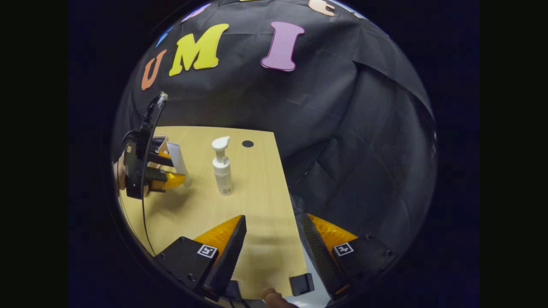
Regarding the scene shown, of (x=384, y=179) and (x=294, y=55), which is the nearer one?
(x=294, y=55)

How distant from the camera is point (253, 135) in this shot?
0.667 metres

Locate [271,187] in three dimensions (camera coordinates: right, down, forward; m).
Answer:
(-0.015, 0.121, 0.439)

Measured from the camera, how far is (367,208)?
58.1cm

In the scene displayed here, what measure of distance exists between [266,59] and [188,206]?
69.3 cm

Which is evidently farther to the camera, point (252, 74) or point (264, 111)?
point (264, 111)

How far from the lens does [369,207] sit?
570 millimetres

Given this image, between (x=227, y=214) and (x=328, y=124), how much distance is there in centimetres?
73.1

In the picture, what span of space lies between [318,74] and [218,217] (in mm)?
792

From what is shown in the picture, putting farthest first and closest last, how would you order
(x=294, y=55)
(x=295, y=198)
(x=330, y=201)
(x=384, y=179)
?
(x=295, y=198), (x=330, y=201), (x=384, y=179), (x=294, y=55)

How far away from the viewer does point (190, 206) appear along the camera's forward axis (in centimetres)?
31.3

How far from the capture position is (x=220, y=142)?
275mm

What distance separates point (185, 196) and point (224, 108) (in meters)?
0.494

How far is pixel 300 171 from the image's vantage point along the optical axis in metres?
0.997

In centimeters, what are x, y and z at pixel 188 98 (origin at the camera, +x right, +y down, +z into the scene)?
(-45.7, -33.9, 53.0)

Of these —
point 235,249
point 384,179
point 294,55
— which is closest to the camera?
point 235,249

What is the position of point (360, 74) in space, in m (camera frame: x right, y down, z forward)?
(0.497, -0.546, 0.536)

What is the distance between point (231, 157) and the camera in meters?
0.515

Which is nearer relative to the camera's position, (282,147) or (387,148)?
(387,148)

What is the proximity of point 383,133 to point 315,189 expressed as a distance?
2.188ft

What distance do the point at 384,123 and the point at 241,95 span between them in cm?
72.6

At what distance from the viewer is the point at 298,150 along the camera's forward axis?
0.844m

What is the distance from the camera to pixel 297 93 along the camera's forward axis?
1.973ft
